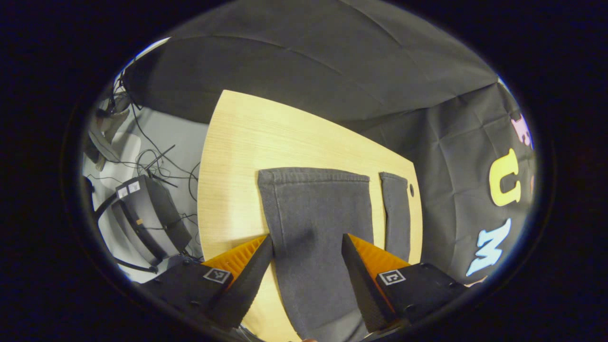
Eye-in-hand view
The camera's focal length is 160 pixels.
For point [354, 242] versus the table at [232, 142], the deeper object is the table at [232, 142].
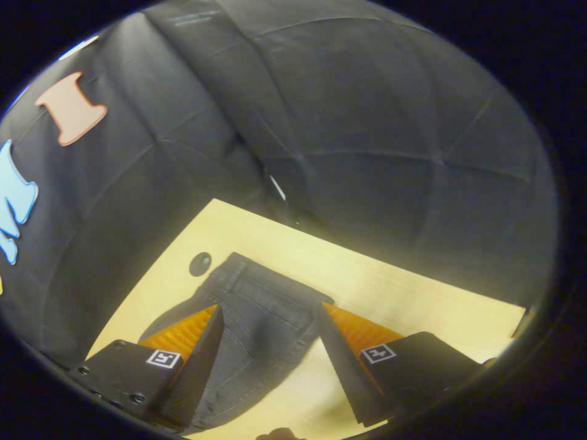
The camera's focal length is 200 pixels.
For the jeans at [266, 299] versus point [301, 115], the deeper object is point [301, 115].
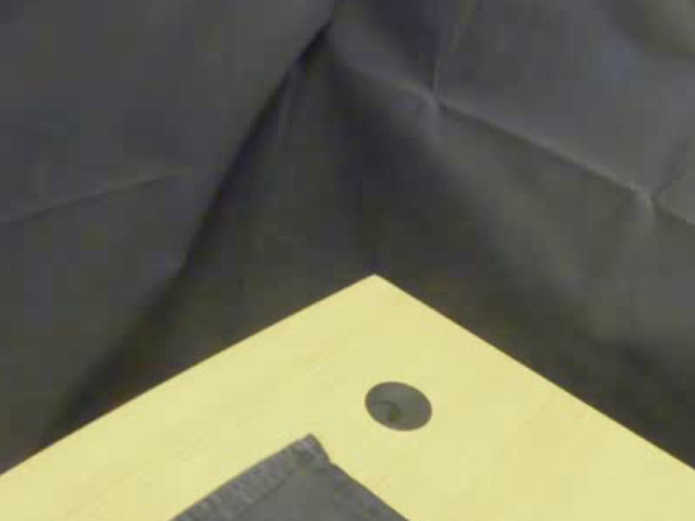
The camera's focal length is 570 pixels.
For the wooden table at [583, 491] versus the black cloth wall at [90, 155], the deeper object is the black cloth wall.
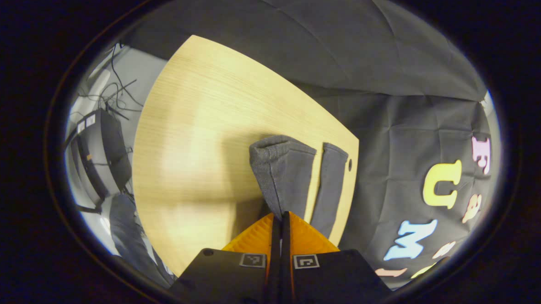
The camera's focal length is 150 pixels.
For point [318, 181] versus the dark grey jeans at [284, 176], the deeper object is point [318, 181].
